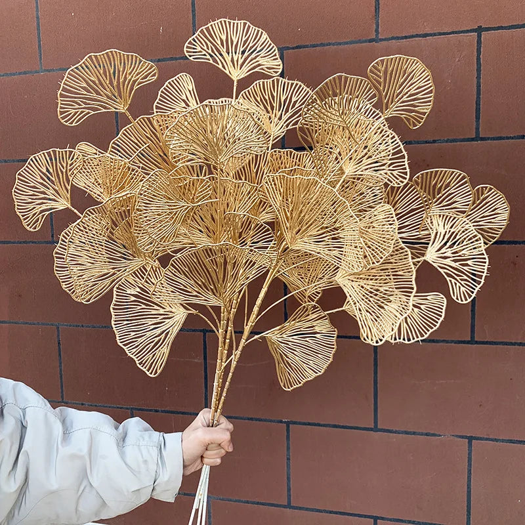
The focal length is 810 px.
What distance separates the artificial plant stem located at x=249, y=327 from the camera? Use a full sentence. From the lens, the artificial plant stem located at x=249, y=327 is about 1.2 meters away.
